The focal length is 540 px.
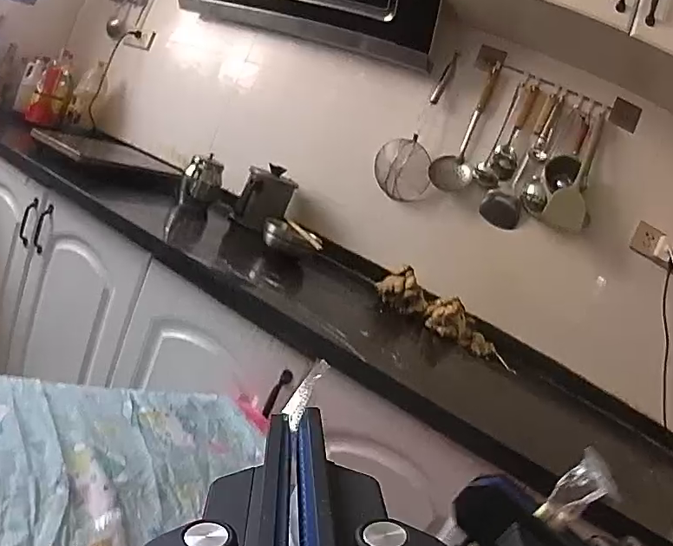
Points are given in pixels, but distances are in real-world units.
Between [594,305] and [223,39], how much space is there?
1.346 metres

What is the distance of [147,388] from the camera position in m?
1.003

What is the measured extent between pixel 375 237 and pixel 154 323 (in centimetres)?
63.6

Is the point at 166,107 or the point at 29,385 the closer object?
the point at 29,385

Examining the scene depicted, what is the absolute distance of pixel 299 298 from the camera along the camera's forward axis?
0.955 metres

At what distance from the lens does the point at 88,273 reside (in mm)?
1073

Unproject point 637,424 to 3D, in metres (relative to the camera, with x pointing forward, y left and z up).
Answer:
(1.101, -0.729, -0.345)

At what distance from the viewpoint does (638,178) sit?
1.129 m

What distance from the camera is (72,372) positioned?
1.112 metres

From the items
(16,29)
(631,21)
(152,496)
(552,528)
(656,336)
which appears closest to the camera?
(552,528)

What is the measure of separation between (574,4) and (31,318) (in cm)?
142.1

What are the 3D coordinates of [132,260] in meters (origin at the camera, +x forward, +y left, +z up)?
(1.011, 0.404, 0.028)

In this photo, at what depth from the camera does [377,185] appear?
1392mm

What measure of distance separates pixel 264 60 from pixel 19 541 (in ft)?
4.779

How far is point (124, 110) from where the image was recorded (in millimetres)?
1757

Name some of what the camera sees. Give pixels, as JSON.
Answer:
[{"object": "clear wrapper", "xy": [309, 380]}]

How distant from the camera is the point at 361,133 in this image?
140.6 centimetres

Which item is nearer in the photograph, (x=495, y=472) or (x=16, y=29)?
(x=495, y=472)
